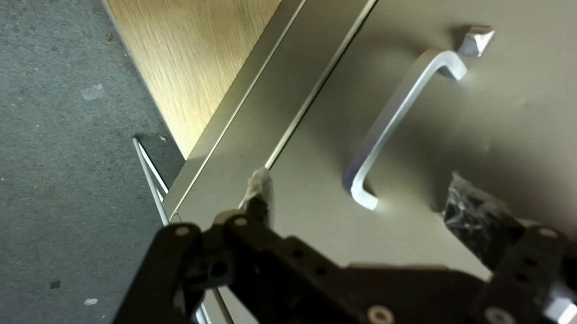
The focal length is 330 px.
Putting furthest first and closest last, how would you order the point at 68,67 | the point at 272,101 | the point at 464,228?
the point at 68,67 → the point at 272,101 → the point at 464,228

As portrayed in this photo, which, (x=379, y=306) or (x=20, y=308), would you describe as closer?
(x=379, y=306)

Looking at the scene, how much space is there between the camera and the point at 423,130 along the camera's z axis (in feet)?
0.618

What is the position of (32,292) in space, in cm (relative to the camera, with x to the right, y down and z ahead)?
(-105.3, 53.7, 134.9)

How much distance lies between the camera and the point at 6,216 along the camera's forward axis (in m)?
1.169

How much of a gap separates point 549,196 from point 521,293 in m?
0.088

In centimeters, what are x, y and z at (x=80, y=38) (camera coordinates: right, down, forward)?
(-65.8, -38.5, 103.1)

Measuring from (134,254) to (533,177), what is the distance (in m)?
1.645

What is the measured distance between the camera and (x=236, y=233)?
0.353 feet

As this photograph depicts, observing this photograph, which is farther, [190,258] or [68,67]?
[68,67]

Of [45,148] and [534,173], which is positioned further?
[45,148]

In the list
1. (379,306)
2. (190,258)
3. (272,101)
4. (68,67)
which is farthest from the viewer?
(68,67)

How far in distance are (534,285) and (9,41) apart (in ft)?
4.240

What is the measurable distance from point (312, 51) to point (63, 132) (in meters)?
1.164

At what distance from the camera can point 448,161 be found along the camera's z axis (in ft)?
0.570

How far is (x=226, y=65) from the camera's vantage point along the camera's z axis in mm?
362

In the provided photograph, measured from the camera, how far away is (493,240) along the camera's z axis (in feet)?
0.411

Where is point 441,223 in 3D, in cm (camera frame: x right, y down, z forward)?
(7.7, 3.2, 16.9)

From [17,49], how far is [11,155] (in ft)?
1.166

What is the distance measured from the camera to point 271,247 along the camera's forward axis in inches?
3.67

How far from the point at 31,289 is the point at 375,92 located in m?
1.671

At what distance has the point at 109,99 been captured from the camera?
115.4 centimetres

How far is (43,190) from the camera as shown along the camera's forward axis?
3.894 ft
